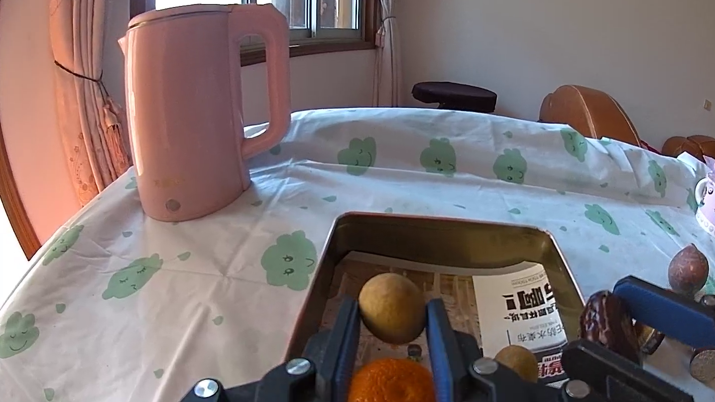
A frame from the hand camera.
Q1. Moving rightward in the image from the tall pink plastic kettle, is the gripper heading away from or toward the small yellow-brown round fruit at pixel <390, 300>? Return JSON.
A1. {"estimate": "toward"}

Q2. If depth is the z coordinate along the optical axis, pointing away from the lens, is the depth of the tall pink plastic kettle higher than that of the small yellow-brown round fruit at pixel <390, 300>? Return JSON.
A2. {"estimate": "yes"}

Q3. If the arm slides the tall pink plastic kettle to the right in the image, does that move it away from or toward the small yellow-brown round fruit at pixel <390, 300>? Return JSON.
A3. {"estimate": "toward"}

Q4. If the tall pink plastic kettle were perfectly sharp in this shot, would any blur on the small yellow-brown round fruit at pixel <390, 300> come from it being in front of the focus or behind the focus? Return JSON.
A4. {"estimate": "in front of the focus"}

